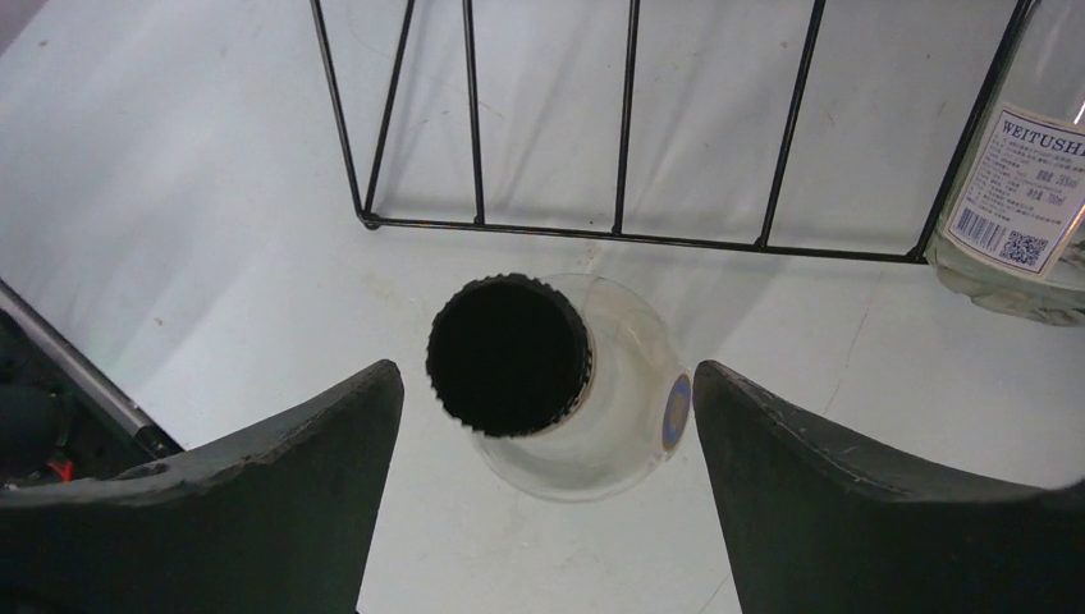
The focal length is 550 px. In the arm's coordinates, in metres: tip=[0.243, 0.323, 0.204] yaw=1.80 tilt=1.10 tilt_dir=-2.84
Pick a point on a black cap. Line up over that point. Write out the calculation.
Black cap: pixel (509, 352)
Going straight down, the gripper lands at: (544, 373)
Error right in the image ≈ 0.003 m
Error up in the image ≈ -0.002 m
Image right, in the arm's axes = (cos(yaw), sin(yaw)) = (cos(1.80), sin(1.80)) = (-0.227, 0.974)
Image up, in the arm's axes = (-sin(yaw), cos(yaw)) = (-0.974, -0.227)
Move = error right × image right + error up × image up = 0.003 × (-0.227, 0.974) + (-0.002) × (-0.974, -0.227) = (0.001, 0.003) m
Goal = tip + move = (0.243, 0.323) + (0.001, 0.003) = (0.244, 0.326) m
Length of the move = √(0.001² + 0.003²) = 0.003 m
Lined up already (within 0.02 m)? 0.003 < 0.02, so yes
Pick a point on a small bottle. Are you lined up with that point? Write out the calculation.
Small bottle: pixel (1007, 242)
Going straight down, the gripper lands at: (544, 373)
Error right in the image ≈ 0.195 m
Error up in the image ≈ 0.065 m
Image right, in the arm's axes = (cos(yaw), sin(yaw)) = (cos(1.80), sin(1.80)) = (-0.227, 0.974)
Image up, in the arm's axes = (-sin(yaw), cos(yaw)) = (-0.974, -0.227)
Move = error right × image right + error up × image up = 0.195 × (-0.227, 0.974) + 0.065 × (-0.974, -0.227) = (-0.108, 0.175) m
Goal = tip + move = (0.243, 0.323) + (-0.108, 0.175) = (0.135, 0.498) m
Length of the move = √((-0.108)² + 0.175²) = 0.206 m
Lined up (within 0.02 m)? 0.206 ≥ 0.02, so no
